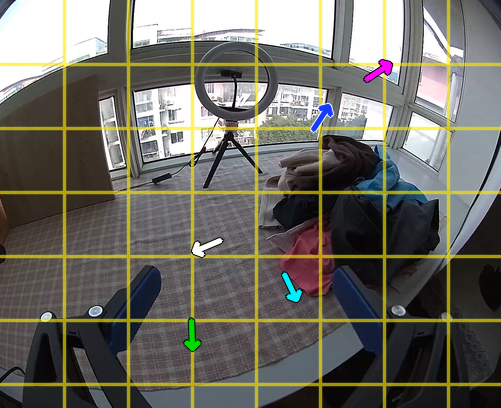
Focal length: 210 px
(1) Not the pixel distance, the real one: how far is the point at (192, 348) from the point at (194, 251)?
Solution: Roughly 9.2 inches
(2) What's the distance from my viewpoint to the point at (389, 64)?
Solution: Roughly 38.4 inches
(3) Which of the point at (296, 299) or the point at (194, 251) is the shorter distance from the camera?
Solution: The point at (296, 299)
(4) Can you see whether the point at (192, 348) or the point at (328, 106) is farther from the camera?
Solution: The point at (328, 106)
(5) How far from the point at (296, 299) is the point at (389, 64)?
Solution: Roughly 64.1 inches
